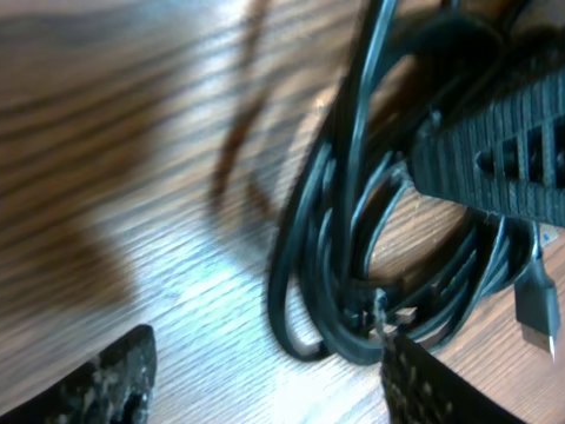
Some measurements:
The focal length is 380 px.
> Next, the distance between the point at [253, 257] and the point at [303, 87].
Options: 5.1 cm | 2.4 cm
5.1 cm
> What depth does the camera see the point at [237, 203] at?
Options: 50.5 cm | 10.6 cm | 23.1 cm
10.6 cm
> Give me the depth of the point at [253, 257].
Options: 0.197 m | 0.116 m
0.116 m
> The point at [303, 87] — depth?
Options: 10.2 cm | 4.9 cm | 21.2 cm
10.2 cm
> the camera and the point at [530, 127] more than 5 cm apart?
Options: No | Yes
Yes
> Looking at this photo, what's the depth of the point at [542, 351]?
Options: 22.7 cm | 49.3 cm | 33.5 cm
22.7 cm
